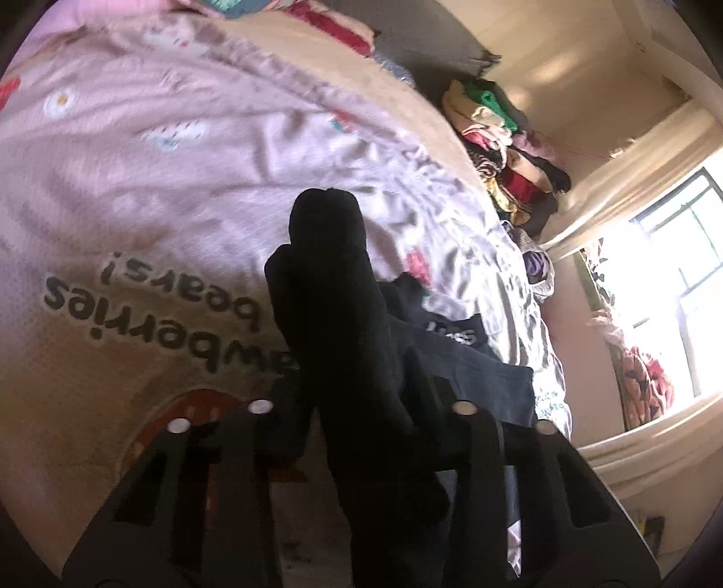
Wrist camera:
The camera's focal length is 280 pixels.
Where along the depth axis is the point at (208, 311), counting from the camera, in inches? 6 in
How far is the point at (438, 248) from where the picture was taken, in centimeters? 38 cm
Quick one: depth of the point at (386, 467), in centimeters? 7 cm
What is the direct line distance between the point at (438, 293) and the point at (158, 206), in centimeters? 29 cm
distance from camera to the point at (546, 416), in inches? 16 in
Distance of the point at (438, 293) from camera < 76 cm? yes
